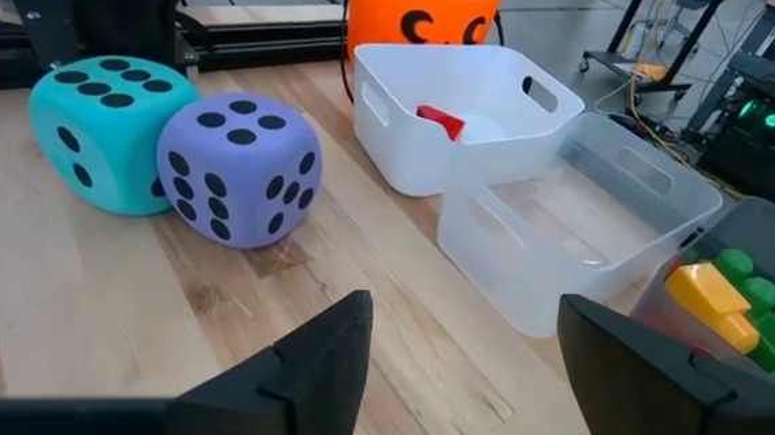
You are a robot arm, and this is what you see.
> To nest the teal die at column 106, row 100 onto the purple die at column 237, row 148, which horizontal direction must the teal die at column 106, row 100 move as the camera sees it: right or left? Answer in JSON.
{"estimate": "right"}
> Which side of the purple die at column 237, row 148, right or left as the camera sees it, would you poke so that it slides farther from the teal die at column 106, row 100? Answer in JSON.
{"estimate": "left"}
